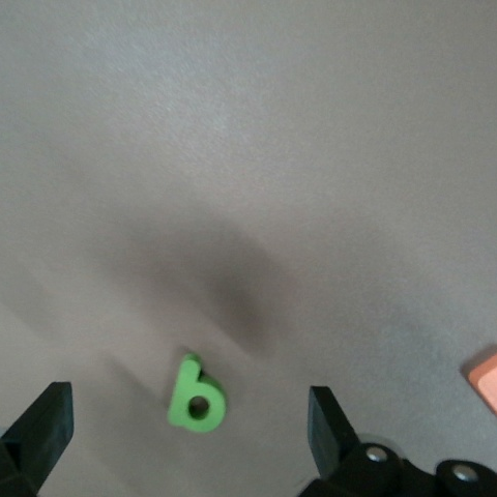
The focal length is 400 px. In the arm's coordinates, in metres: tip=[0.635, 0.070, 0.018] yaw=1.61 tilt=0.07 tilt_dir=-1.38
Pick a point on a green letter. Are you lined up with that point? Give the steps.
Green letter: pixel (194, 385)
Spot straight below the gripper: (196, 387)
Offset right in the image ≈ -0.001 m
Offset up in the image ≈ 0.001 m
Image right, in the arm's axes = (cos(yaw), sin(yaw)) = (cos(1.61), sin(1.61)) = (-0.039, 0.999)
Image up, in the arm's axes = (-sin(yaw), cos(yaw)) = (-0.999, -0.039)
Move = offset right * image right + offset up * image up = -0.001 * (-0.039, 0.999) + 0.001 * (-0.999, -0.039) = (-0.001, -0.001) m
New position = tip + move = (0.635, 0.070) + (-0.001, -0.001) = (0.634, 0.069) m
Distance to move = sqrt((-0.001)^2 + (-0.001)^2) = 0.001 m
Lined up (within 0.02 m)? 0.001 < 0.02, so yes
